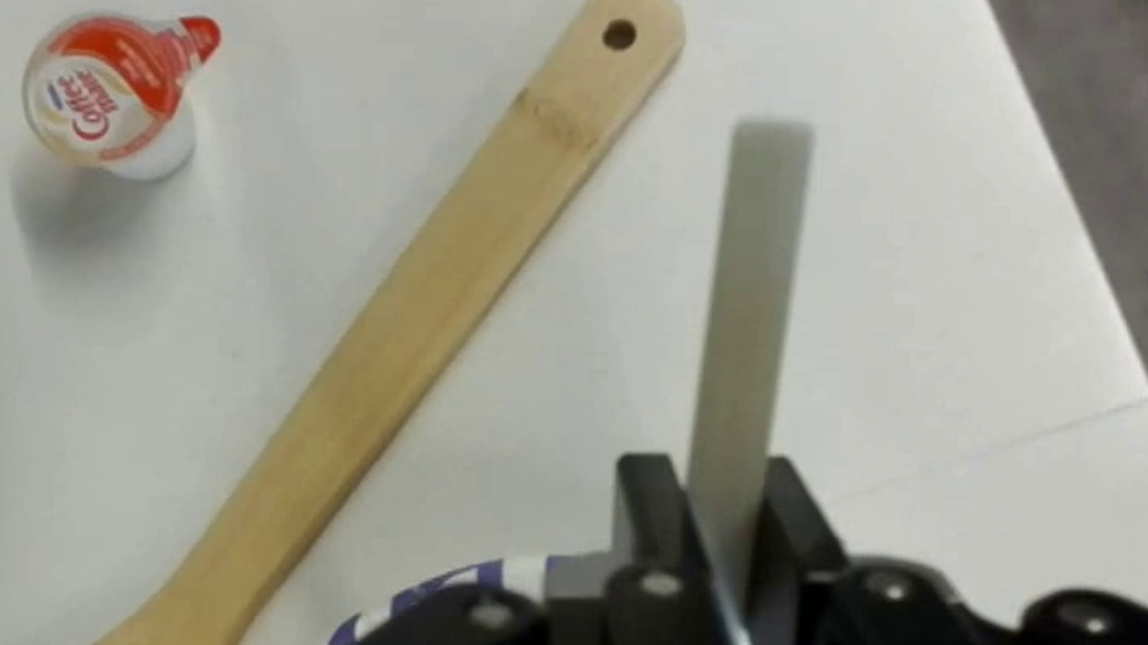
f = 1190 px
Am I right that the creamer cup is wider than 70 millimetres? no
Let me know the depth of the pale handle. approx. 148 millimetres
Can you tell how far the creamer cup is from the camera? approx. 268 millimetres
